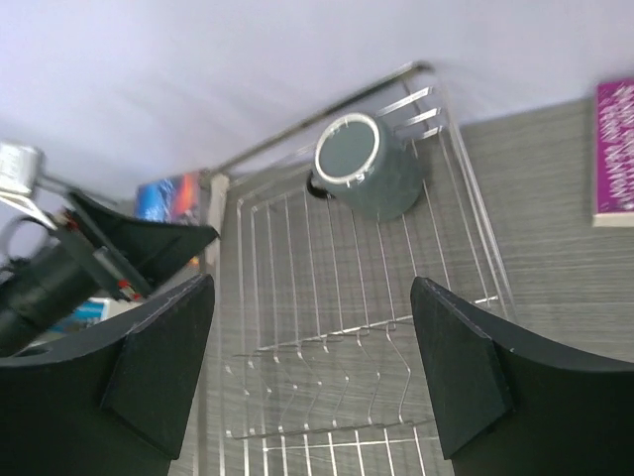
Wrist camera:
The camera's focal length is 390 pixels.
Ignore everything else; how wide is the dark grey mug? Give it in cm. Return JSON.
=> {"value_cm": 11.8}
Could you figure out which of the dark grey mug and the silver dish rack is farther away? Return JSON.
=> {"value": "silver dish rack"}
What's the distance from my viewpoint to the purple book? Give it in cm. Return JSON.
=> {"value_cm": 33.8}
